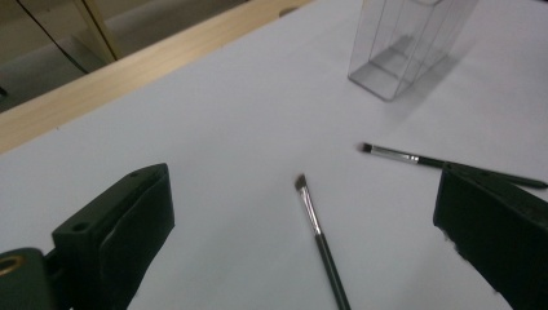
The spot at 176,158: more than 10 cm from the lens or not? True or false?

True

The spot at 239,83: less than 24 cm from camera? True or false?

False

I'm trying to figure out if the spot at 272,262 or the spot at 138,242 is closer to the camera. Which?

The spot at 138,242

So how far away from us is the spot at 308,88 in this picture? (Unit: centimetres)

Approximately 30.4 cm

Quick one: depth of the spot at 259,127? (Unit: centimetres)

Approximately 27.2 cm

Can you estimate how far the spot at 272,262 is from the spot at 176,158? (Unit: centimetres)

Approximately 12.6 cm

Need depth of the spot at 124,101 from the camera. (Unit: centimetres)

Approximately 29.6 cm

